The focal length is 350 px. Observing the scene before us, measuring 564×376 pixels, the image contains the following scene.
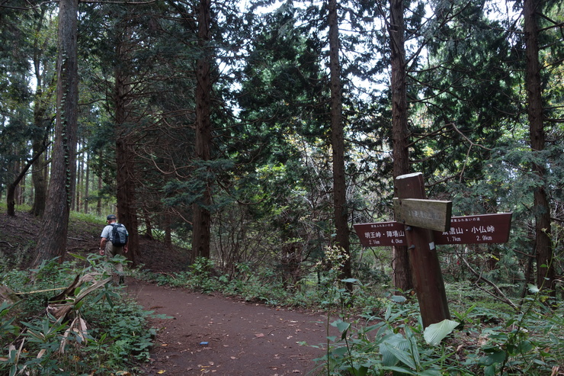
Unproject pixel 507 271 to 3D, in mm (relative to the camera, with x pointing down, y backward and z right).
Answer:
(2475, -10352, 6671)

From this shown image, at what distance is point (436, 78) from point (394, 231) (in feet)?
25.8

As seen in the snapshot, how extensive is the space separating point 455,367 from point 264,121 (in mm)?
9820

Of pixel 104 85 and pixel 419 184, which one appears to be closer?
pixel 419 184

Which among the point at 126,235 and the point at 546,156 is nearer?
the point at 546,156

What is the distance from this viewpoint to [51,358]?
3051 mm

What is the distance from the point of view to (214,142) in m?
11.9

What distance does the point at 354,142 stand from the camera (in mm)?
10367

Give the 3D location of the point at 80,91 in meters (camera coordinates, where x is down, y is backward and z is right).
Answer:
(-3.53, -12.91, -7.42)

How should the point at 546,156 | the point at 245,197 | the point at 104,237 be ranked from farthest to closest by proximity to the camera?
1. the point at 245,197
2. the point at 104,237
3. the point at 546,156

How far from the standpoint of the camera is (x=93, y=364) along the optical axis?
129 inches

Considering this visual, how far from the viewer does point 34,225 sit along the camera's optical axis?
571 inches

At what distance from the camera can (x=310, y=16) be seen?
1076cm

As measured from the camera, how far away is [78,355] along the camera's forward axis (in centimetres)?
320

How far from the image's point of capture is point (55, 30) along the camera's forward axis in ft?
51.4

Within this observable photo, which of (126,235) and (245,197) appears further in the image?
(245,197)

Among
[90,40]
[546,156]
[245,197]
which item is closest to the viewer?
[546,156]

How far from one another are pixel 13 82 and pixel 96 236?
7.27m

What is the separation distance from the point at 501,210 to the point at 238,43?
7833 millimetres

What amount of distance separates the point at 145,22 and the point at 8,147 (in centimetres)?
834

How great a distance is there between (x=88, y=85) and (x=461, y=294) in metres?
13.0

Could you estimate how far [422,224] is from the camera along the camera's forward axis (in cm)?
304

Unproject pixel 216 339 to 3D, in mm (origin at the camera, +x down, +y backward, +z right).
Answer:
(2200, -5113, -961)
